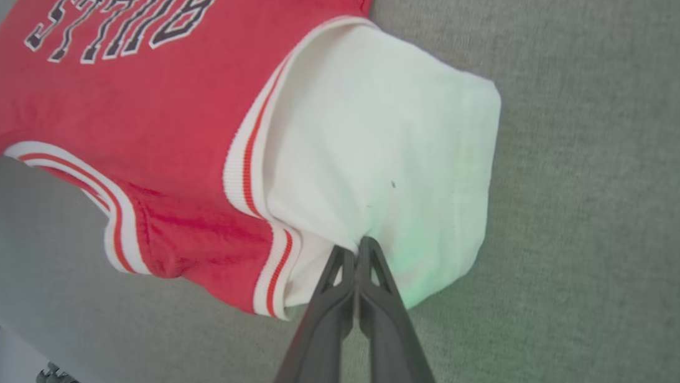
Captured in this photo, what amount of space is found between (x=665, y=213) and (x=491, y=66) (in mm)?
103

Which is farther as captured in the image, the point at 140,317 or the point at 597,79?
the point at 140,317

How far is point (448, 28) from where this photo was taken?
0.558 ft

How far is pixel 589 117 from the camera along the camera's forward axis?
0.451 feet

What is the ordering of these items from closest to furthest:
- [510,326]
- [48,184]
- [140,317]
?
[510,326] → [140,317] → [48,184]

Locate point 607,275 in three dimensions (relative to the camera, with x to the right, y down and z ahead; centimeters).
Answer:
(11.6, 3.6, 12.3)

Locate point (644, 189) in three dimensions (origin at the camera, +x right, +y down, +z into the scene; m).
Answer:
(0.133, -0.001, 0.124)

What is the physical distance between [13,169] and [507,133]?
430 mm

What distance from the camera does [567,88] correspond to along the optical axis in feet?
0.471

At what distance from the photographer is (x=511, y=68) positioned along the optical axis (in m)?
0.154

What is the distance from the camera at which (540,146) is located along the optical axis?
0.142 metres

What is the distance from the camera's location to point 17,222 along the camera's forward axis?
0.294 meters

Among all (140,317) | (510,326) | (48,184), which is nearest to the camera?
(510,326)

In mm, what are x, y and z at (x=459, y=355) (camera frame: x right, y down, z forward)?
(57, 77, 137)

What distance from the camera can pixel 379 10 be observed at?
186mm

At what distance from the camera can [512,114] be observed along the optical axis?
14.9 cm

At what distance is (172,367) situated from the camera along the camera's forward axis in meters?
0.197

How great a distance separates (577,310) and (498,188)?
63 millimetres

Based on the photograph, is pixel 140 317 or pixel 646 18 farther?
pixel 140 317

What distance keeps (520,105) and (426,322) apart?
11.5 cm

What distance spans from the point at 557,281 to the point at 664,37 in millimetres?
125

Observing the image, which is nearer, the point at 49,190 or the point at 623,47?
the point at 623,47

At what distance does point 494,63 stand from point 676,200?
0.102 metres
